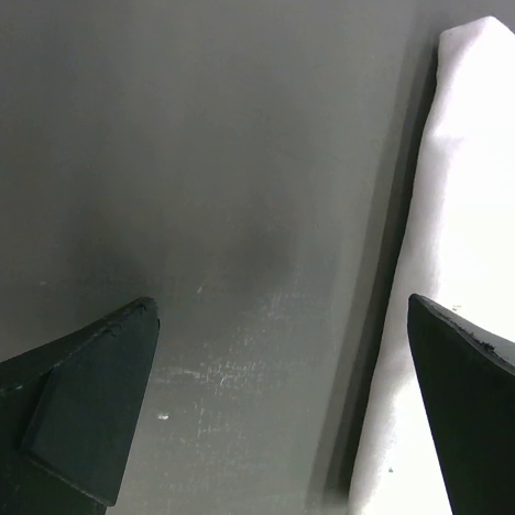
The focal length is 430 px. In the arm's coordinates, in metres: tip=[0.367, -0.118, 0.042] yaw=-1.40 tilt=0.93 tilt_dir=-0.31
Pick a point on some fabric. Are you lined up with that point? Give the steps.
Fabric: pixel (512, 244)
Spot straight below the gripper: (245, 295)
Offset right in the picture ≈ 0.120 m
Offset up in the picture ≈ 0.018 m
Picture right, in the arm's axes = (cos(yaw), sin(yaw)) = (cos(-1.40), sin(-1.40)) = (0.170, -0.985)
Picture up, in the arm's axes = (-sin(yaw), cos(yaw)) = (0.985, 0.170)
Move = offset right × picture right + offset up × picture up = 0.120 × (0.170, -0.985) + 0.018 × (0.985, 0.170) = (0.038, -0.115) m
Target = tip + move = (0.367, -0.118) + (0.038, -0.115) = (0.405, -0.233) m
Length of the move = √(0.038² + (-0.115)²) = 0.121 m
Lined up (within 0.02 m)? 0.121 ≥ 0.02, so no
